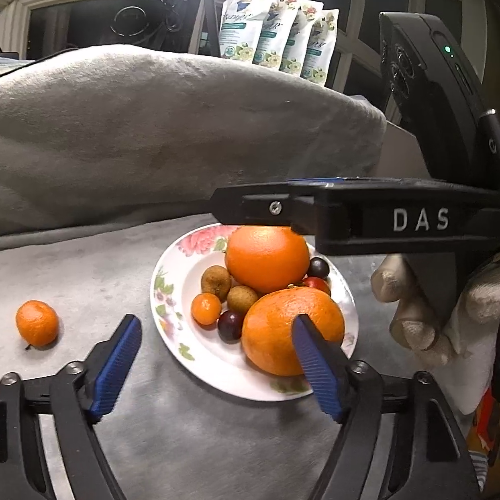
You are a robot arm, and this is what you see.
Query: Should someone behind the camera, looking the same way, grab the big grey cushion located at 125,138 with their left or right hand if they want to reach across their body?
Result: right
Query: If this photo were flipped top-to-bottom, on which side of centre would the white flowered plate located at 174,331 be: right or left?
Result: left
